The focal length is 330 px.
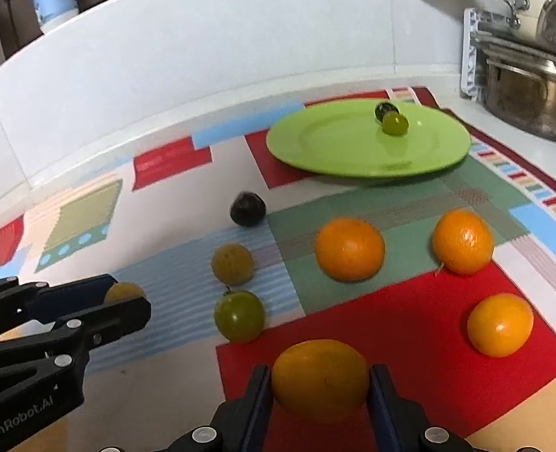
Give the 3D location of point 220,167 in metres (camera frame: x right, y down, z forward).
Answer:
(-0.066, -0.068, 0.367)

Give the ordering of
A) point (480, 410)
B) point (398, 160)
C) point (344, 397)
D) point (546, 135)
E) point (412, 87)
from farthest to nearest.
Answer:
point (412, 87) > point (546, 135) > point (398, 160) > point (480, 410) > point (344, 397)

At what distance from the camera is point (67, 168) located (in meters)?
0.414

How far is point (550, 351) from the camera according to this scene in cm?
12.5

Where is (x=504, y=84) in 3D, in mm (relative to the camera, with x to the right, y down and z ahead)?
(305, -220, 352)

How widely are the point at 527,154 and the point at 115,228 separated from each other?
471 mm

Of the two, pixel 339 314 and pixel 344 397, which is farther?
pixel 339 314

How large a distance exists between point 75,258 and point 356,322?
0.281 meters

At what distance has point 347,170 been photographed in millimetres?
273

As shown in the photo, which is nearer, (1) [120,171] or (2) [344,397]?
(2) [344,397]

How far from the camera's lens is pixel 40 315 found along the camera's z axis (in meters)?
0.133

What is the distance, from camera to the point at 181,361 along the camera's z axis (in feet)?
0.571

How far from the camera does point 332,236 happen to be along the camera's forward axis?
18.8cm

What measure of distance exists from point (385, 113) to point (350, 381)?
1.114ft

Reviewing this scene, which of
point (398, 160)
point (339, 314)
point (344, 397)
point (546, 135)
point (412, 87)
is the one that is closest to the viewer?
point (344, 397)

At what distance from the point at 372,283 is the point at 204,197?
19.1 cm

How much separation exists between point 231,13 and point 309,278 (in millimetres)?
367

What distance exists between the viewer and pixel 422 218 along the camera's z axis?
0.766 feet

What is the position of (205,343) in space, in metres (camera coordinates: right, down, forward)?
(-0.044, 0.067, 0.181)

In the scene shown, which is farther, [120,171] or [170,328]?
[120,171]

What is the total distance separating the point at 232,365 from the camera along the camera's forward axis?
0.544 feet

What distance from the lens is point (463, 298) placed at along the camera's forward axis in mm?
169

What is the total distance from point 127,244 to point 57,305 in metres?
0.148
